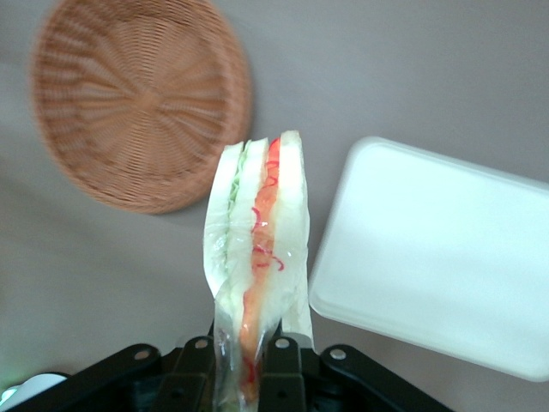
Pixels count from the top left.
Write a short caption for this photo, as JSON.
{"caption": "A gripper holding a wrapped item above a table"}

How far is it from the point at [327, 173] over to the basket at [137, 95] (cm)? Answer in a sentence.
The vector from the point at [327, 173] to the basket at [137, 95] has a length of 28.3 centimetres.

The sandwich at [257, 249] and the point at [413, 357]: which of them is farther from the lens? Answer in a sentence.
Comparing the sandwich at [257, 249] with the point at [413, 357], the object at greater depth is the point at [413, 357].

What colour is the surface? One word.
Grey

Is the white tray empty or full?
Empty

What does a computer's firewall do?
Filters network traffic

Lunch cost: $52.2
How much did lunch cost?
$52.2

